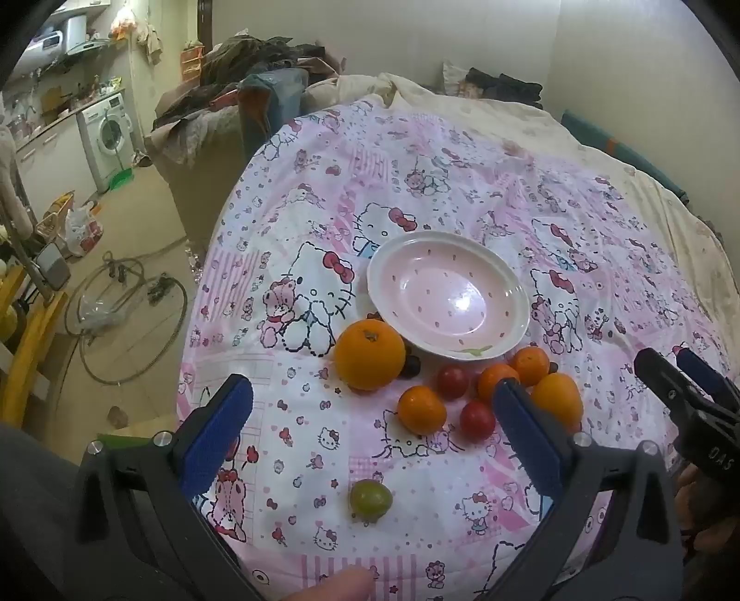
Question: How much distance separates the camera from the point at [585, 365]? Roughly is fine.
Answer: approx. 27 centimeters

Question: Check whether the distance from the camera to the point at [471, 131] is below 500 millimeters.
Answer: nope

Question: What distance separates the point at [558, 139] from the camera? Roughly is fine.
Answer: approx. 92 centimeters

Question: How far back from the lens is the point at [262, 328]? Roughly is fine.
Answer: approx. 26 centimeters

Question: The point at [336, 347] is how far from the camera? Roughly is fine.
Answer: approx. 24 centimeters

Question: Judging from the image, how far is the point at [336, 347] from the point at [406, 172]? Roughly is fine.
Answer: approx. 42 centimeters

